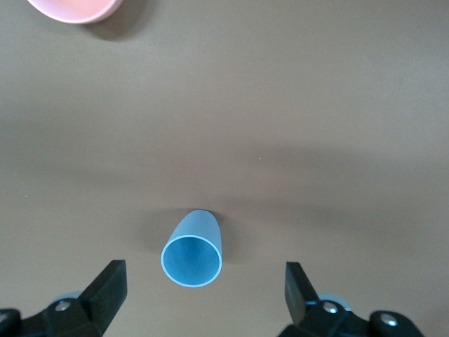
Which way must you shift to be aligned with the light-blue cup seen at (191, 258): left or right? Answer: left
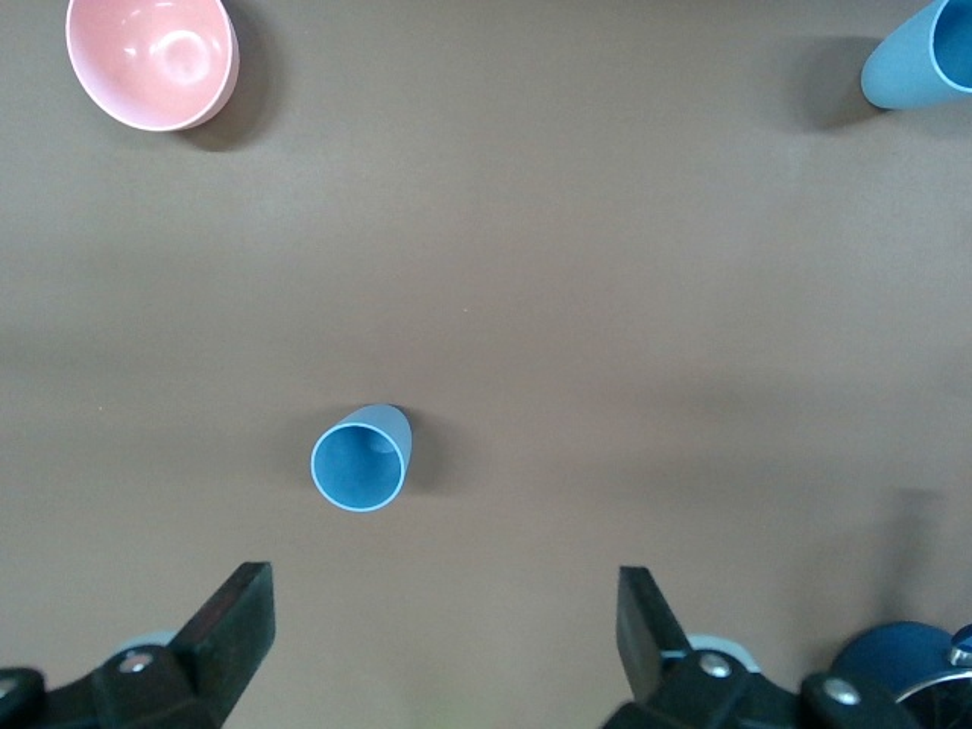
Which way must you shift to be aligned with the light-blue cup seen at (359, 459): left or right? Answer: left
